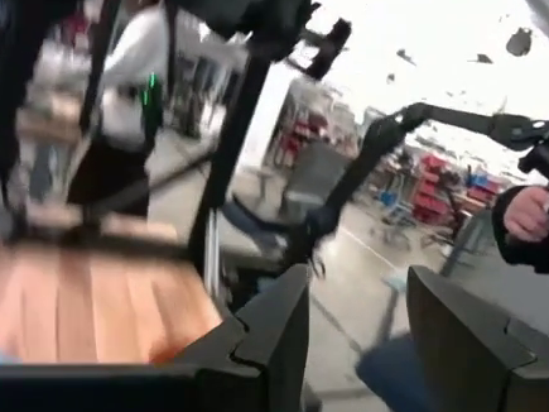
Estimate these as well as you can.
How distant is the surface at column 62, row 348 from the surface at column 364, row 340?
257 centimetres

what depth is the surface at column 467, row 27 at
361 centimetres

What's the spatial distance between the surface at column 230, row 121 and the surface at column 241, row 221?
205 centimetres

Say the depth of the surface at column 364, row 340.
279 centimetres

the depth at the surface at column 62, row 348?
50 centimetres

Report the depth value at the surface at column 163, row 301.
67 centimetres

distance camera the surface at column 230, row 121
76 centimetres

